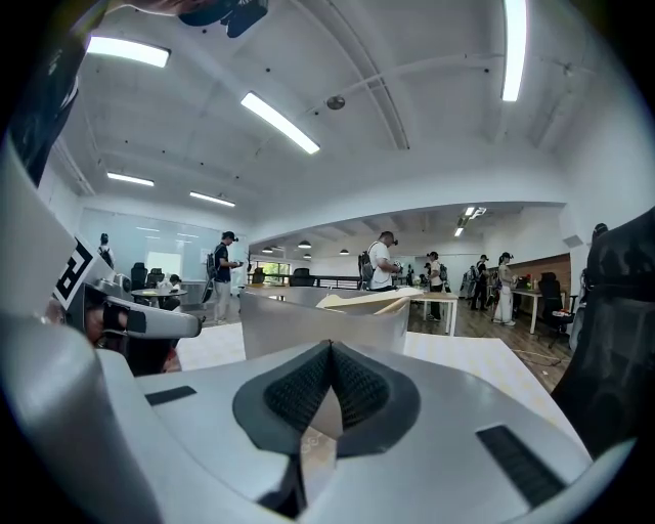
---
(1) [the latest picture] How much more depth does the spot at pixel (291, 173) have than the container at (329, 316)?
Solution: 3.72 meters
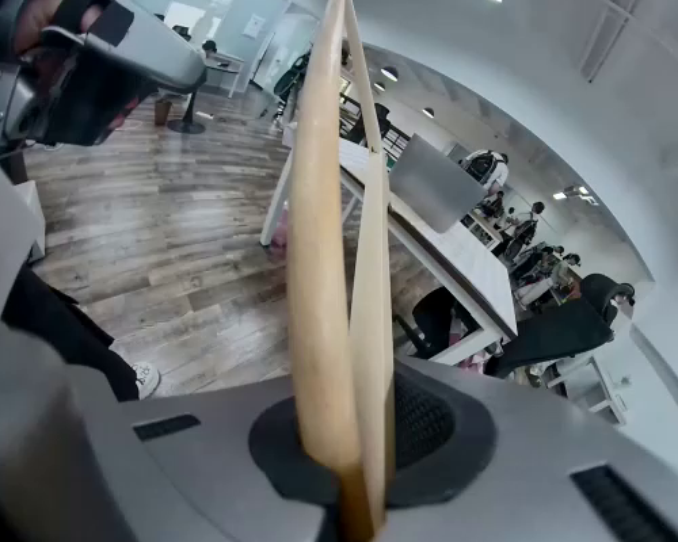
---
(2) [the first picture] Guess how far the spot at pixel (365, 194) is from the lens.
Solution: 3.11 meters
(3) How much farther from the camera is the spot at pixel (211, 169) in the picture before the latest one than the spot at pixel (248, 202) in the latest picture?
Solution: 1.64 meters
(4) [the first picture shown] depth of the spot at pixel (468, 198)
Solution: 1.95 meters
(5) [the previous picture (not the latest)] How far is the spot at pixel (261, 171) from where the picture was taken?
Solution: 3.76 meters
